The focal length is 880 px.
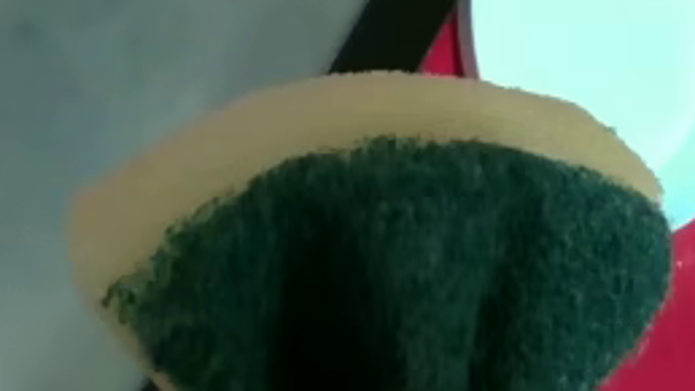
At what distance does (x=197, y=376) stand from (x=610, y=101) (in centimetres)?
31.7

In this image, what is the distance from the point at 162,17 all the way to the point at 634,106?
21.1 cm

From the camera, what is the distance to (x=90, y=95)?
254 mm

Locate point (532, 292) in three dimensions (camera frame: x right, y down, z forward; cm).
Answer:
(1.7, 0.9, 8.1)

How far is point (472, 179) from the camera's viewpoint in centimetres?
7.5

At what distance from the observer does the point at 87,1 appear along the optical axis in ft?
0.821

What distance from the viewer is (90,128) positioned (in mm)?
255

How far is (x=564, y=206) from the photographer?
3.11 inches

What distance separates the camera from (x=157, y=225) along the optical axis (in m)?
0.076

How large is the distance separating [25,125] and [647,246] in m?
0.202

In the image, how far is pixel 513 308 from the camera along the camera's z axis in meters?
0.081

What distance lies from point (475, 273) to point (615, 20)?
31.1 centimetres

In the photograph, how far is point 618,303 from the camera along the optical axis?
0.085 m

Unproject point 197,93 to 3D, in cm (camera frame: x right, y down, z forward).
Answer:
(-4.5, -3.1, 27.0)

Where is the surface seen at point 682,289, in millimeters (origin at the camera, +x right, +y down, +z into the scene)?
(158, 44, 406)

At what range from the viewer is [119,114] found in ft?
0.849
